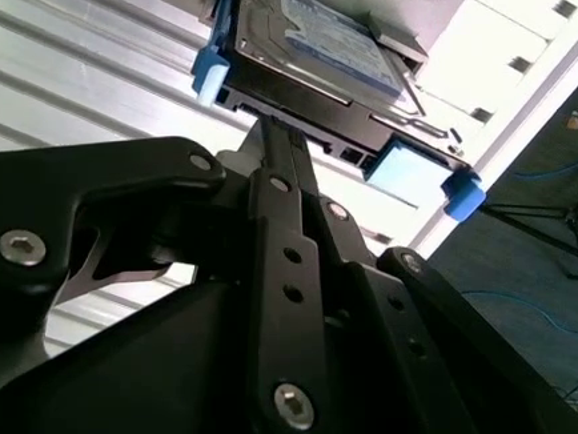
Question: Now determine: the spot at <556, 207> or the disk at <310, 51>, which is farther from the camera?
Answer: spot at <556, 207>

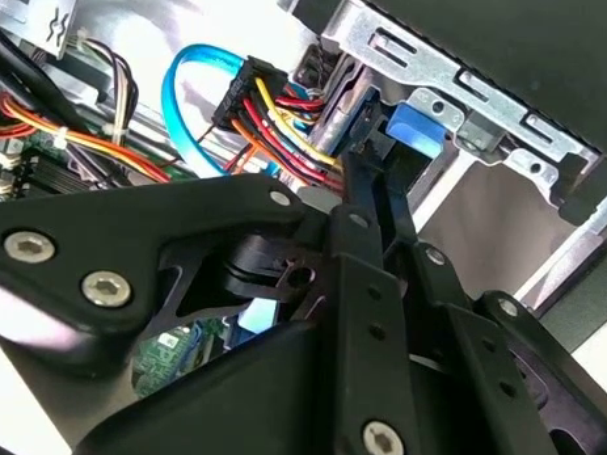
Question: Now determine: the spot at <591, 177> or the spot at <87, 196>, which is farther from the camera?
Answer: spot at <591, 177>

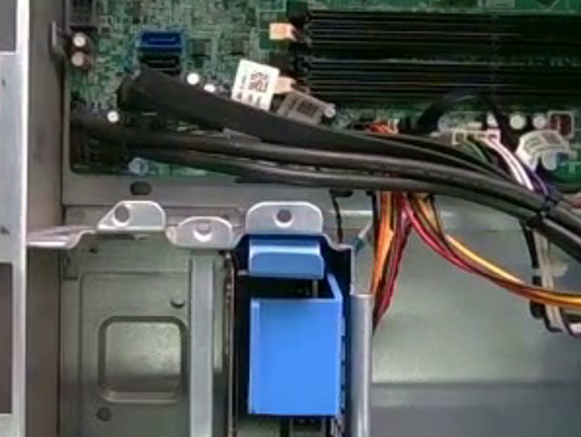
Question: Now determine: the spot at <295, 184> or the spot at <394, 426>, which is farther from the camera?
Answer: spot at <394, 426>

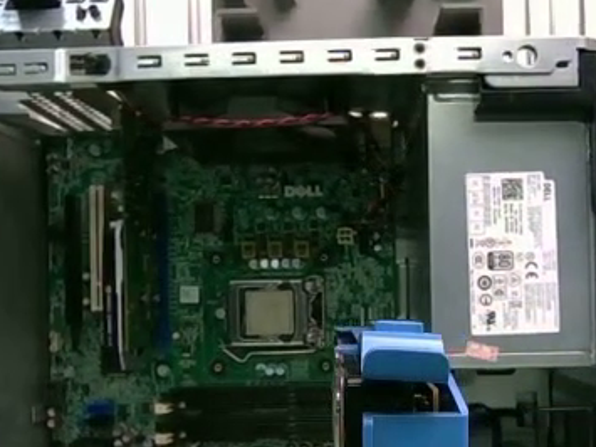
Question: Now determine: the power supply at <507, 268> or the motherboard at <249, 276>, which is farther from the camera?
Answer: motherboard

